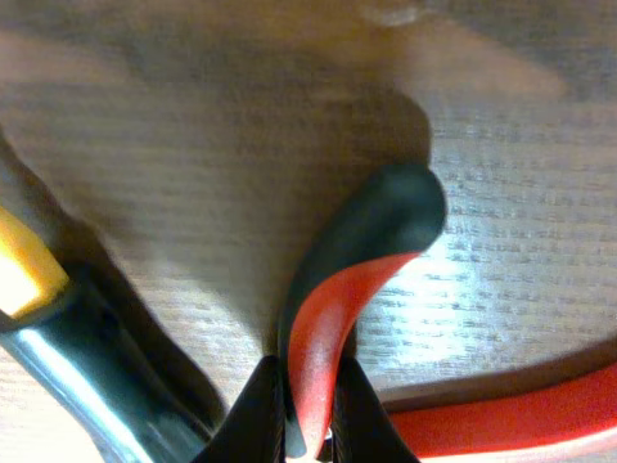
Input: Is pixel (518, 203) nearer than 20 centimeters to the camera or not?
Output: Yes
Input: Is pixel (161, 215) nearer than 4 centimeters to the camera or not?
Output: No
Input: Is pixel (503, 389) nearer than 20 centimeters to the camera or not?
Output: Yes
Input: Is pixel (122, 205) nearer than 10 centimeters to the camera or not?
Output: Yes
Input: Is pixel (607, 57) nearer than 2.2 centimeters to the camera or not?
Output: No
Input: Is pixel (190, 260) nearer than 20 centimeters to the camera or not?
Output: Yes
